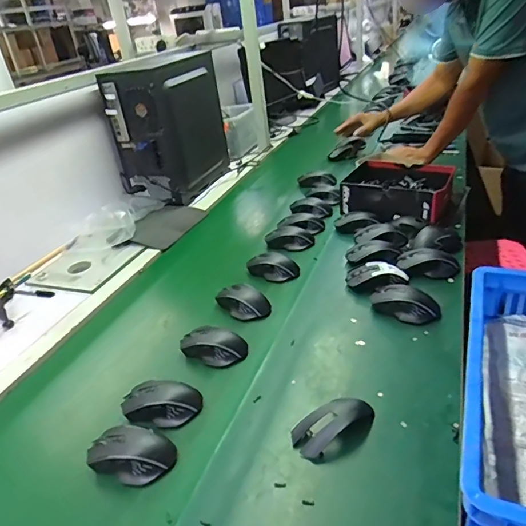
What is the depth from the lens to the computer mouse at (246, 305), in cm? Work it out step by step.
Opposite edges: (217, 302), (269, 302)
Real span across the view ≈ 10.2 cm
Span in the image = 269 − 217 = 52 px
Focal length ≈ 450 px
Depth = focal length × real span / span in the image = 450 × 10.2 / 52 = 88.3 cm
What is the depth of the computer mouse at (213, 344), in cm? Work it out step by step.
Opposite edges: (181, 339), (247, 355)
Real span across the view ≈ 11.7 cm
Span in the image = √((247 − 181)² + (355 − 339)²) = 68 px
Depth = focal length × real span / span in the image = 450 × 11.7 / 68 = 77.4 cm
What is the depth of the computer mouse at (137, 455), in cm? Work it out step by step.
Opposite edges: (86, 455), (177, 455)
Real span across the view ≈ 12.1 cm
Span in the image = 177 − 86 = 91 px
Depth = focal length × real span / span in the image = 450 × 12.1 / 91 = 59.8 cm
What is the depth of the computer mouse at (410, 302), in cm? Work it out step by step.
Opposite edges: (374, 291), (440, 318)
Real span across the view ≈ 12.8 cm
Span in the image = √((440 − 374)² + (318 − 291)²) = 71 px
Depth = focal length × real span / span in the image = 450 × 12.8 / 71 = 81.1 cm
